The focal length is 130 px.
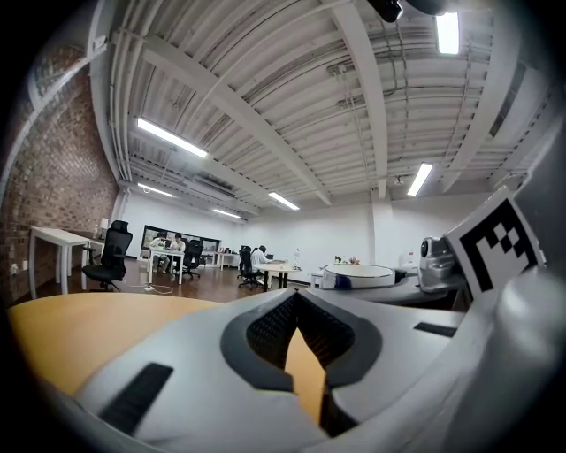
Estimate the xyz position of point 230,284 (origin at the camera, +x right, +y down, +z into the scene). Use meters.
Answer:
(-1.446, 1.479, 2.916)

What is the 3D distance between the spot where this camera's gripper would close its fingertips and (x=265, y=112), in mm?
2183

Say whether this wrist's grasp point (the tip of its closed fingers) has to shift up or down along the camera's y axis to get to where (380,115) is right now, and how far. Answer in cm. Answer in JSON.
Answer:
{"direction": "up", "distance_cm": 141.0}

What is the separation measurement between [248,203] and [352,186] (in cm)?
358.2

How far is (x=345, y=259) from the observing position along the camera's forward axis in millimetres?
3503

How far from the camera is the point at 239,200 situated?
15.104 feet

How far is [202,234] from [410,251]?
6.30m

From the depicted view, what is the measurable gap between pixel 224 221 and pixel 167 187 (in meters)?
2.35

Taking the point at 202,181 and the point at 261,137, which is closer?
the point at 261,137

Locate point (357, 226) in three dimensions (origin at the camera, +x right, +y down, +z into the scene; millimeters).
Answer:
(1919, 94, 3547)

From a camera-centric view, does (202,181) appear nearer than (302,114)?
No

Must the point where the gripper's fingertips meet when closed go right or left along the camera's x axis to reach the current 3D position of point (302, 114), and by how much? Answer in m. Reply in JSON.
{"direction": "right", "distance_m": 0.159}

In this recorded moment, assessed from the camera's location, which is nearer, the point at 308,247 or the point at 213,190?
the point at 213,190

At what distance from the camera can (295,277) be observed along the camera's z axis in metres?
3.95

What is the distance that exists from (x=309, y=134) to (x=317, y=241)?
2908 mm

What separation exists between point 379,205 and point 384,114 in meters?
2.58

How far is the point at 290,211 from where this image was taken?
15.005 ft

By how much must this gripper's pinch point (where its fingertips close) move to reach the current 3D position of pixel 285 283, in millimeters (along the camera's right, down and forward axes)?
(-91, 998, 2105)

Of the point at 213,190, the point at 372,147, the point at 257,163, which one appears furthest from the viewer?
the point at 213,190

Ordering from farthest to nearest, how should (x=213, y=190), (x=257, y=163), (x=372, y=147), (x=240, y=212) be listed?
(x=240, y=212)
(x=213, y=190)
(x=257, y=163)
(x=372, y=147)

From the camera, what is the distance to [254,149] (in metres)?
2.25

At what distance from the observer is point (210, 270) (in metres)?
3.92

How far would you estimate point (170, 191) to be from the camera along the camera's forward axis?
128.80 inches

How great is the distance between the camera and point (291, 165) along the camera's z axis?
2.34 metres

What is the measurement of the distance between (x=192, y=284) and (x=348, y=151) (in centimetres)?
417.6

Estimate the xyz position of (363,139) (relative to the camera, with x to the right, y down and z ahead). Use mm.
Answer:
(1191, -1380, 1807)

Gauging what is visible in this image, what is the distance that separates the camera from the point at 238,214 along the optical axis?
4.75 m
